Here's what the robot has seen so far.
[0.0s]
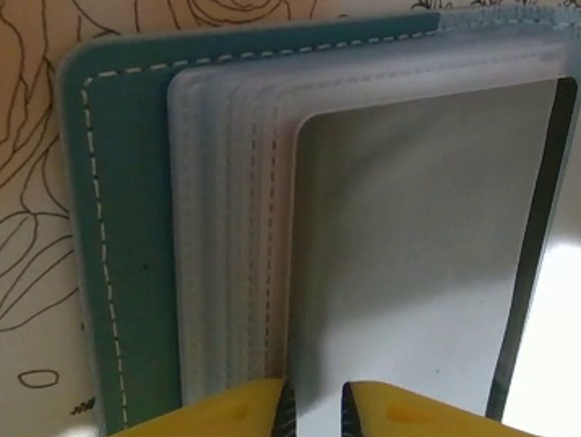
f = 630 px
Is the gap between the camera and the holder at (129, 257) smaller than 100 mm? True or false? true
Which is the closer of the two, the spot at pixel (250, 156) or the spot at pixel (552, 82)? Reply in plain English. Of the spot at pixel (552, 82) and the spot at pixel (250, 156), the one nearer the lens is the spot at pixel (250, 156).
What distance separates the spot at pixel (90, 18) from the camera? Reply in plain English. The spot at pixel (90, 18) lies at roughly 71 mm from the camera.
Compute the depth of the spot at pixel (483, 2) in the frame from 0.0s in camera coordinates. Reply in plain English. Looking through the camera, the spot at pixel (483, 2) in the frame from 0.0s is about 105 mm away.
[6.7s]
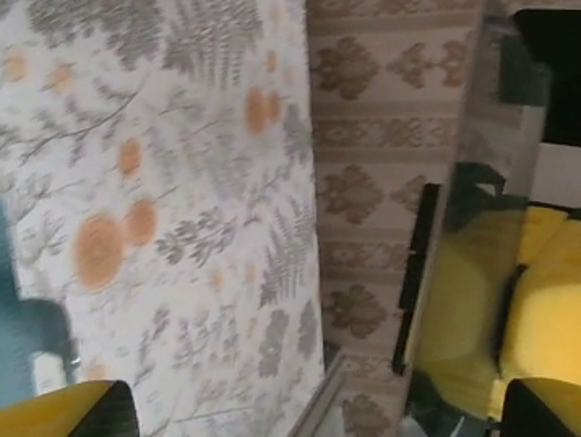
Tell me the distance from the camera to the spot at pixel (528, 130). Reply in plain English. As far as I can tell, the spot at pixel (528, 130) is 115 mm from the camera.
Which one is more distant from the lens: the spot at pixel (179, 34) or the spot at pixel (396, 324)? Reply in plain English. As for the spot at pixel (179, 34) and the spot at pixel (396, 324), the farther away is the spot at pixel (396, 324).
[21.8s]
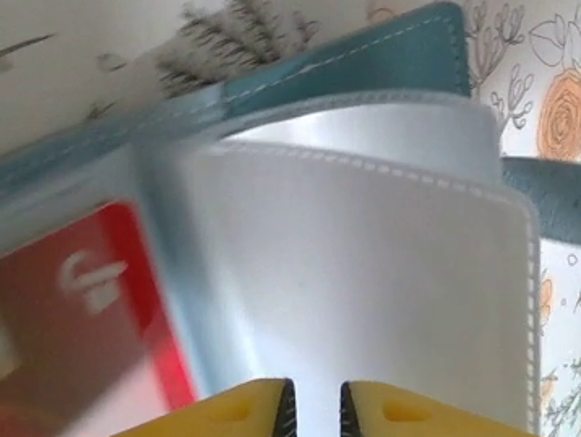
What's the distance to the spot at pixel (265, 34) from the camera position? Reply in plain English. In this image, the depth of the spot at pixel (265, 34) is roughly 122 mm.
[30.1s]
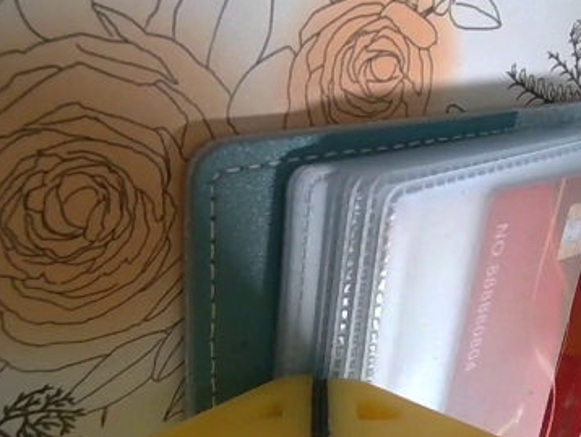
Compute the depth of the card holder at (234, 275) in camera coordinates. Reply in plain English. The z-distance from the camera to the card holder at (234, 275) is 87 mm.
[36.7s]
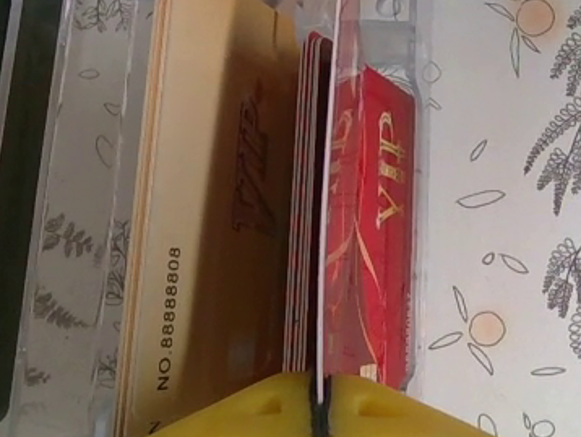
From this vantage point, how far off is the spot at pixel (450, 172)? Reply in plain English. The photo places the spot at pixel (450, 172) at a depth of 176 mm.
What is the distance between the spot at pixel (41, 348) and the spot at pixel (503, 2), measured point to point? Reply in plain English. A string stretched from the spot at pixel (41, 348) to the spot at pixel (503, 2) would measure 168 mm.
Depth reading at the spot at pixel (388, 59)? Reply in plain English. The spot at pixel (388, 59) appears at a camera distance of 182 mm.
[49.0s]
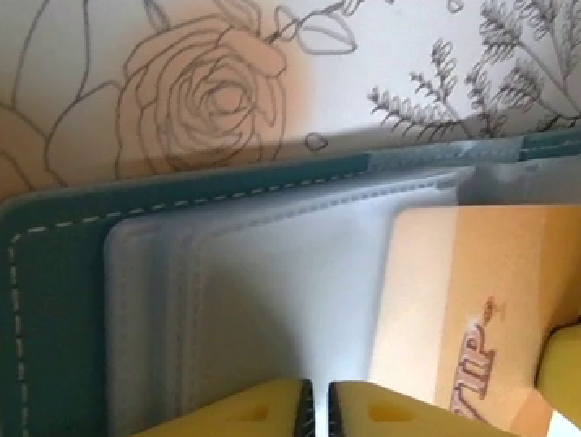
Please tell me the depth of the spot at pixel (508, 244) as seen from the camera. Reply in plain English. Relative to the camera, the spot at pixel (508, 244) sits at a depth of 113 mm.
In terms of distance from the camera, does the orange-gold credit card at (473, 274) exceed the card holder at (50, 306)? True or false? true
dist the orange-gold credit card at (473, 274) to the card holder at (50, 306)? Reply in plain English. In the real scene, the orange-gold credit card at (473, 274) and the card holder at (50, 306) are separated by 70 mm, point to point.
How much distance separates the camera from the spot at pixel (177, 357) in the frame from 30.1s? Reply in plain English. The z-distance from the camera to the spot at pixel (177, 357) in the frame from 30.1s is 90 mm.
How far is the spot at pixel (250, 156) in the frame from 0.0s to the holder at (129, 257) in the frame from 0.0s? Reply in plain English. The spot at pixel (250, 156) in the frame from 0.0s and the holder at (129, 257) in the frame from 0.0s sit about 22 mm from each other.
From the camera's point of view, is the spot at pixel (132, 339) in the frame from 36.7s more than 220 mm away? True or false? false
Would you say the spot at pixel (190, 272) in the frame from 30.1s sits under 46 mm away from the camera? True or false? false
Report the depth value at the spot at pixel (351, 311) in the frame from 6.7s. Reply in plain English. Seen from the camera, the spot at pixel (351, 311) in the frame from 6.7s lies at a depth of 746 mm.
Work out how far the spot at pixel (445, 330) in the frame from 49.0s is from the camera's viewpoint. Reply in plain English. The camera is separated from the spot at pixel (445, 330) in the frame from 49.0s by 112 mm.
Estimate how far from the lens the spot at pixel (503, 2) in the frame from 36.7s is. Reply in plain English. The depth at the spot at pixel (503, 2) in the frame from 36.7s is 179 mm.
